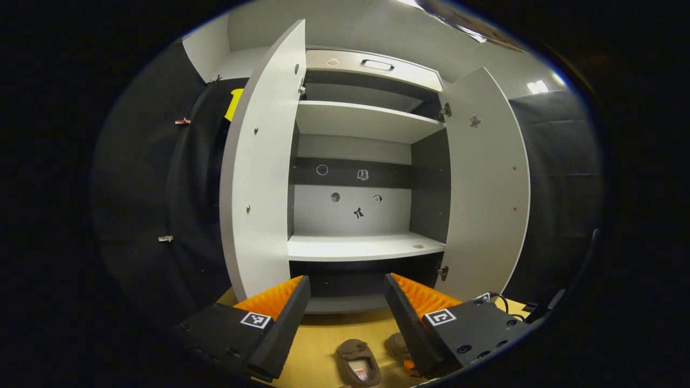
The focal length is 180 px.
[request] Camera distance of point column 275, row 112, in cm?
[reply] 23.1cm from the camera.
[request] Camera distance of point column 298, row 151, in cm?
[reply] 65.0cm from the camera.
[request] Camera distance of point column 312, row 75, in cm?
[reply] 43.8cm from the camera.
